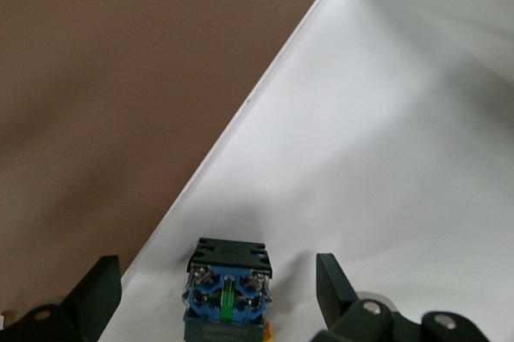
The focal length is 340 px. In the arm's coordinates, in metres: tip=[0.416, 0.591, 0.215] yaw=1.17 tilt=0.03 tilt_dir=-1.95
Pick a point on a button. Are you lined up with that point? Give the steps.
Button: at (227, 292)
Spot straight below the gripper: (218, 259)
Offset right in the image ~ 0.006 m
Offset up in the image ~ -0.005 m
Image right, in the arm's axes = (cos(yaw), sin(yaw)) = (cos(1.17), sin(1.17)) = (0.390, 0.921)
Image up, in the arm's axes = (-sin(yaw), cos(yaw)) = (-0.921, 0.390)
Move = offset right * image right + offset up * image up = 0.006 * (0.390, 0.921) + (-0.005) * (-0.921, 0.390) = (0.007, 0.004) m
Goal = tip + move = (0.416, 0.591) + (0.007, 0.004) = (0.423, 0.595) m
Distance to move = sqrt(0.007**2 + 0.004**2) = 0.008 m
Lined up (within 0.02 m)? 0.008 < 0.02, so yes
